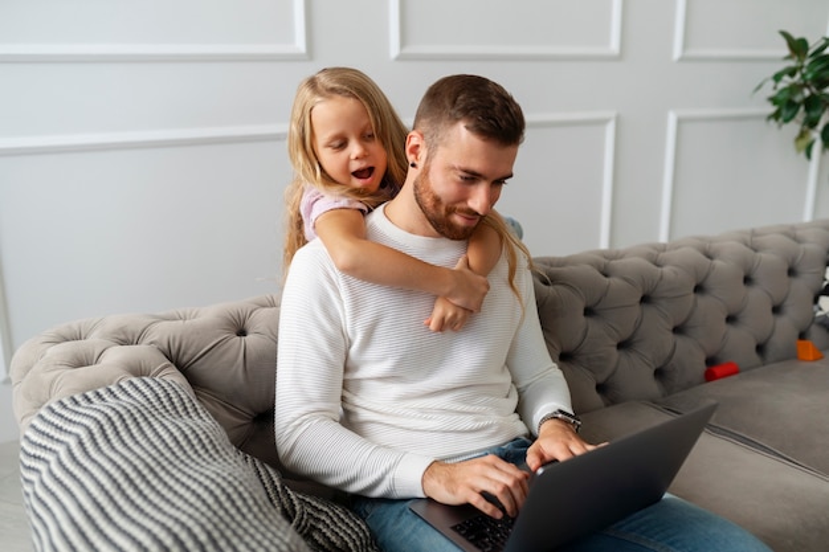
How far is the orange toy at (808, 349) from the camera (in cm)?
208.0
